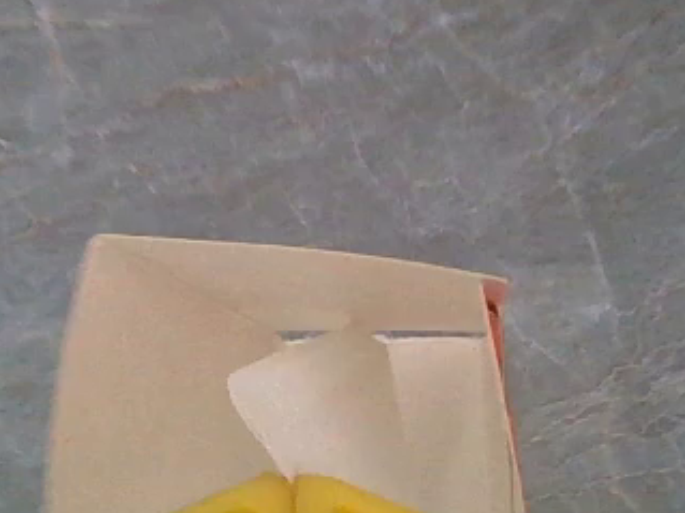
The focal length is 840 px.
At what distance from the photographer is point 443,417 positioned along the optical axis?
0.223m

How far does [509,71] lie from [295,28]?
6.6cm

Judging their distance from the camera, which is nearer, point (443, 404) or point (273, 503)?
point (273, 503)

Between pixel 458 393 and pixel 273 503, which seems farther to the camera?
pixel 458 393

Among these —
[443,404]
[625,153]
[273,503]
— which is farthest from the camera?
[625,153]

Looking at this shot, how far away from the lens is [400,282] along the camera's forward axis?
0.232 metres

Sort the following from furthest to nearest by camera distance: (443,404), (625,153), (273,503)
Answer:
1. (625,153)
2. (443,404)
3. (273,503)

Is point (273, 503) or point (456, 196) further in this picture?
point (456, 196)

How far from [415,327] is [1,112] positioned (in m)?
0.137

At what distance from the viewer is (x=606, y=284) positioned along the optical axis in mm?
239

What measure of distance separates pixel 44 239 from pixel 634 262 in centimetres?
16.8

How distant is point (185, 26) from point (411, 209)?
8.9cm

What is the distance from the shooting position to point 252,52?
250mm

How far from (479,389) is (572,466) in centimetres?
3.1

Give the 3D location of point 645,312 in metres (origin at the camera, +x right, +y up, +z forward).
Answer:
(0.083, -0.015, 0.238)

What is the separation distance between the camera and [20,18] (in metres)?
0.250

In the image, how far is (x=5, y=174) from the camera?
24.0 centimetres

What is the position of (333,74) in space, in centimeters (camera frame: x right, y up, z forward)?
(-0.3, 5.5, 24.9)

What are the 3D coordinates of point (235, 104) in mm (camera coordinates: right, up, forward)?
(-32, 45, 247)

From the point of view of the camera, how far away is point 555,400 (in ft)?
0.762

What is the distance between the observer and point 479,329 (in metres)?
0.234

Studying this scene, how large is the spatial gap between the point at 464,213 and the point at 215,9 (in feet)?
0.322

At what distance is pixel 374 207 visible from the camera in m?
0.242
